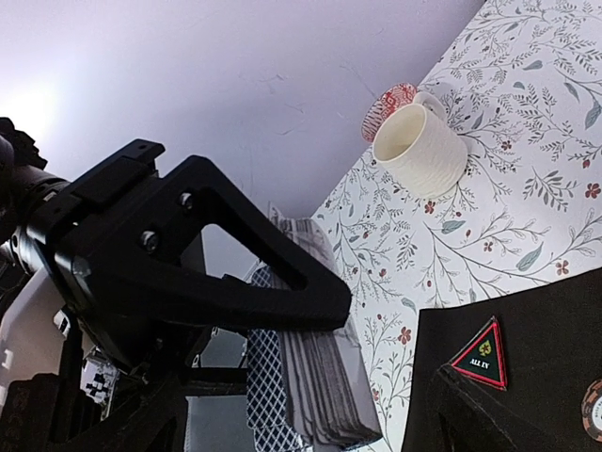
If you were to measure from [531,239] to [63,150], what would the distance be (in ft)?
2.65

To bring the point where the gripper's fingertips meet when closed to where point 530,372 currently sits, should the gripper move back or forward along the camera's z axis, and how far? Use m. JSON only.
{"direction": "forward", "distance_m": 0.104}

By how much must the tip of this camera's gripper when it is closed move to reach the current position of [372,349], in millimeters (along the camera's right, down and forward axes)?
(82, 99, 267)

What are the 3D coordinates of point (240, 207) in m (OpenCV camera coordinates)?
(-0.021, -0.006, 0.109)

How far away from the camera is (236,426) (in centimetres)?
51.3

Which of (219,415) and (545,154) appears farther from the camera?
(219,415)

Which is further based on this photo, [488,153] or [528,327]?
[488,153]

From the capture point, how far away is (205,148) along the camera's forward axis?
0.61 metres

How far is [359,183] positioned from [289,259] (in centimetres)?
46.8

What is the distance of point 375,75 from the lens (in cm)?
57.2

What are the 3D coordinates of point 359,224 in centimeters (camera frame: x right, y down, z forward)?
(8.9, 0.1, 49.8)

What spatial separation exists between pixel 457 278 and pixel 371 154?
0.32 meters

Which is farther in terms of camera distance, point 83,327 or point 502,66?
point 502,66

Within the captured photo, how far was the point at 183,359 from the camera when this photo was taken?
5.02 inches

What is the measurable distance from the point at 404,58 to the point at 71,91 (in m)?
0.67

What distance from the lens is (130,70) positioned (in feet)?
1.61

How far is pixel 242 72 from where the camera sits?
0.54 metres

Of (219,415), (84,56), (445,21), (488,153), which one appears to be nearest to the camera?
(488,153)

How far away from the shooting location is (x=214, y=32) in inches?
19.11

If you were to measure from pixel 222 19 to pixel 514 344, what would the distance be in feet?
2.03

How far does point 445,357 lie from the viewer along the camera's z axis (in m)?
0.27

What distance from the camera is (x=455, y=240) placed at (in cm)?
33.2

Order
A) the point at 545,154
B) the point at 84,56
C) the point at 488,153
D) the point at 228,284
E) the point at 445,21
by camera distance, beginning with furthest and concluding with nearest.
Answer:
the point at 445,21 → the point at 84,56 → the point at 488,153 → the point at 545,154 → the point at 228,284

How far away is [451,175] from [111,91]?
0.60 metres

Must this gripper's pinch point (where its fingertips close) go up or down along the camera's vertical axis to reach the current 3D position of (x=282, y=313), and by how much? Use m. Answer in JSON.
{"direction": "up", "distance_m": 0.027}

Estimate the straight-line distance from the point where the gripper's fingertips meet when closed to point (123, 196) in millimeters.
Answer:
87

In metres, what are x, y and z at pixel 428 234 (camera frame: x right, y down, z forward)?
(0.154, 0.012, 0.372)
